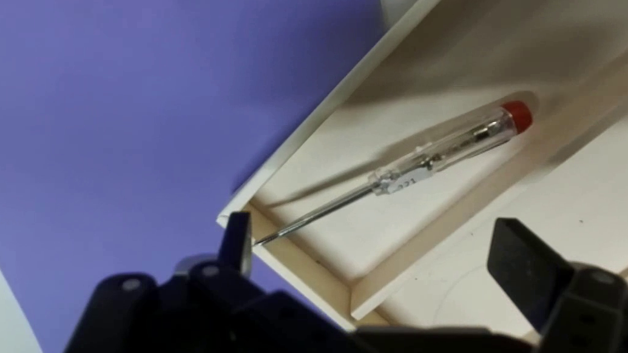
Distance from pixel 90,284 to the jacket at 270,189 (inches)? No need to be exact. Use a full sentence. The camera can't see the jacket from here.
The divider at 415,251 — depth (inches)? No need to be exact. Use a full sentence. The divider at 415,251 sits 9 inches from the camera.
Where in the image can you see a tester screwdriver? 415,170
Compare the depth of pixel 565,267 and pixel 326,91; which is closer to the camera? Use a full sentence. Of pixel 565,267 and pixel 326,91, the camera is closer to pixel 565,267.
